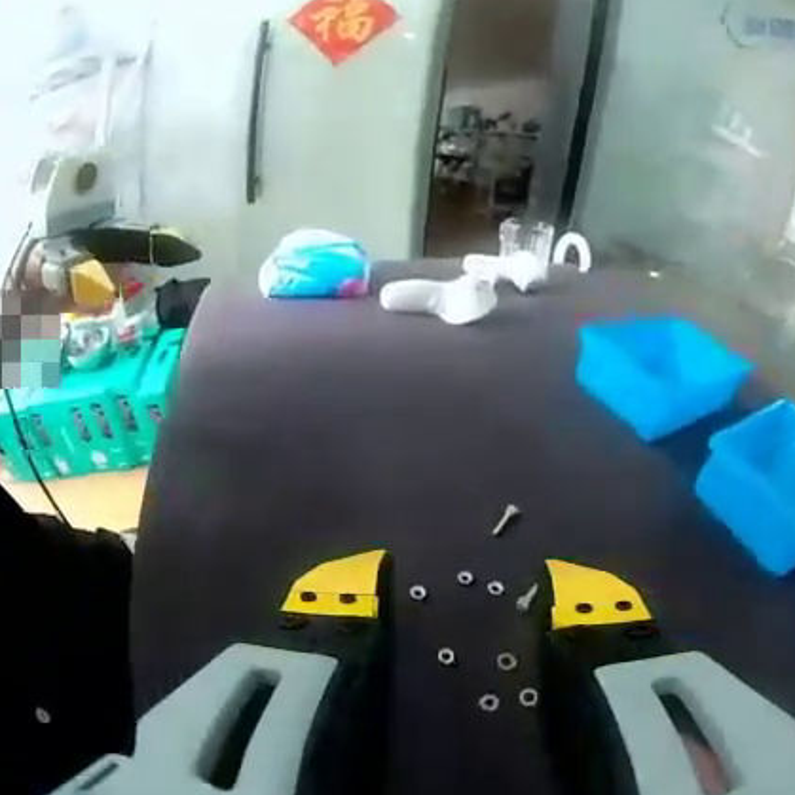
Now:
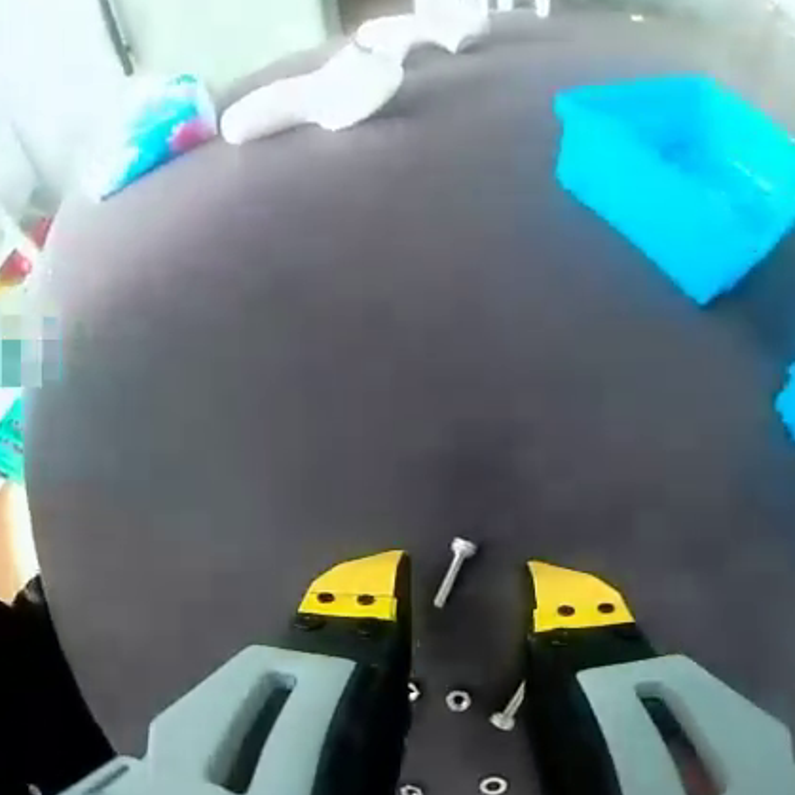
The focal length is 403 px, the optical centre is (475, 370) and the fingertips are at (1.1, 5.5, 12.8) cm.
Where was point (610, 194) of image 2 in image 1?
[605, 384]
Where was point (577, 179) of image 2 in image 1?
[587, 377]
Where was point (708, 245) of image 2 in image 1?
[657, 410]
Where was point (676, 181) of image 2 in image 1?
[646, 377]
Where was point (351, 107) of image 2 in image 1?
[463, 312]
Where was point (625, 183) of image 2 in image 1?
[611, 375]
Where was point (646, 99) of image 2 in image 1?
[634, 332]
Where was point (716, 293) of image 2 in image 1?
[659, 435]
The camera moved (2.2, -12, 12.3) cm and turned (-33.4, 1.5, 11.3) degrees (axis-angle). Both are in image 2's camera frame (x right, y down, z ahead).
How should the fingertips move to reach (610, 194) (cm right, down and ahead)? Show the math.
Same point in image 1: (605, 384)
Lens distortion: too large to triangulate
Estimated depth ≈ 17.9 cm
Right of the camera ≈ 6.7 cm
Down from the camera ≈ -8.8 cm
From the fingertips = (right, down, depth) − fingertips = (6.7, -8.8, 17.9) − (1.1, 5.5, 12.8) = (5.6, -14.3, 5.1) cm
Between the fingers? no
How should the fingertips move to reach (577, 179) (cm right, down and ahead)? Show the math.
Same point in image 1: (587, 377)
Lens distortion: too large to triangulate
Estimated depth ≈ 19.1 cm
Right of the camera ≈ 5.4 cm
Down from the camera ≈ -10.1 cm
From the fingertips = (right, down, depth) − fingertips = (5.4, -10.1, 19.1) − (1.1, 5.5, 12.8) = (4.3, -15.6, 6.3) cm
Between the fingers? no
